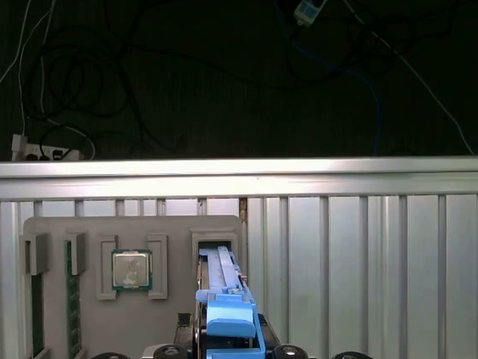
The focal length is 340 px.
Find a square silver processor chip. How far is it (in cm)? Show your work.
Position in the image: (130, 269)
Edge pixels: (111, 270), (151, 269)
Size in pixels = sqrt((151 - 111)**2 + (270 - 269)**2) = 40 px
Real size ~ 3.6 cm
Distance = focal length * real size / size in pixels = 340 * 3.6 / 40 = 30.6 cm
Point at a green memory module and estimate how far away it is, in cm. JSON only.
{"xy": [72, 308], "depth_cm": 29.9}
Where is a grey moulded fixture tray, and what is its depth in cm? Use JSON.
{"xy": [177, 230], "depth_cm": 31.7}
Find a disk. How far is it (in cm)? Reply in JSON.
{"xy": [224, 275], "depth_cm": 18.5}
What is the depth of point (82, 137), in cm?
114.4
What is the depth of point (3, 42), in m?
1.141
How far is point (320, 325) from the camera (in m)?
0.331
